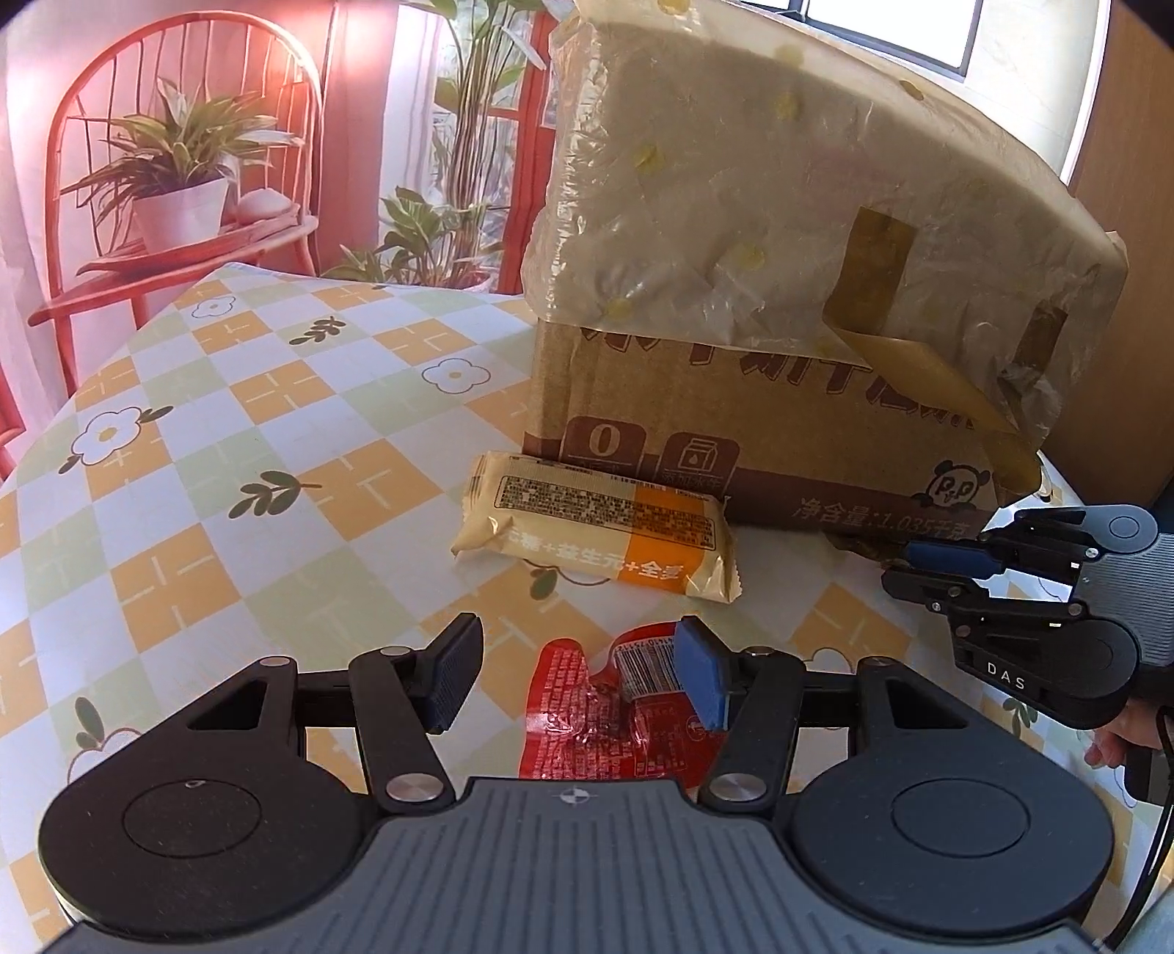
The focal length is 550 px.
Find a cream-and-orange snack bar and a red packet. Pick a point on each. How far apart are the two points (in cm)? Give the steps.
Cream-and-orange snack bar: at (593, 525), depth ≈ 22.5 cm
Red packet: at (587, 727), depth ≈ 17.4 cm
Difference in the image plane ≈ 6.6 cm
Depth difference = 22.5 − 17.4 = 5.1 cm
Distance = √(difference in the image plane² + depth difference²) = √(6.6² + 5.1²) = 8.3 cm
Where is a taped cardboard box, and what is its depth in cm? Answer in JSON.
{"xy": [770, 412], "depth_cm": 22.8}
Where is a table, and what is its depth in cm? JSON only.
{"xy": [220, 456], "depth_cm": 25.3}
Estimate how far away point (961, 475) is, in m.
0.249
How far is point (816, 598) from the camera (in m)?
0.250
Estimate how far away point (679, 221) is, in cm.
17.3
